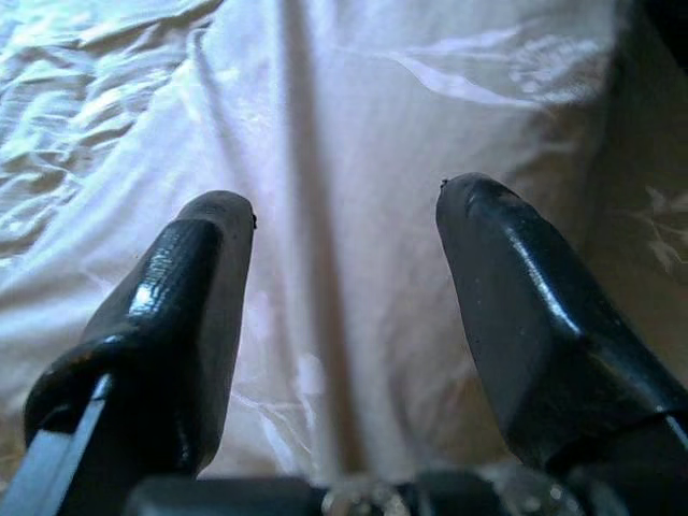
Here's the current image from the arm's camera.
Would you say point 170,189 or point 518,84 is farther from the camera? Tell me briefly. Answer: Farther: point 170,189
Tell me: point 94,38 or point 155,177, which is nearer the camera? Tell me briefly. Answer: It looks like point 155,177 is nearer.
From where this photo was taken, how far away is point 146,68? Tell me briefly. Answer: Looks like 0.540 m.
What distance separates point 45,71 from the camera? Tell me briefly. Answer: Point 45,71 sits about 0.572 m away.
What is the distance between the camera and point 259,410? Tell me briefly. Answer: Approximately 0.191 m.
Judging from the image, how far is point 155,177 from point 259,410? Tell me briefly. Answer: I'd say 0.190 m.
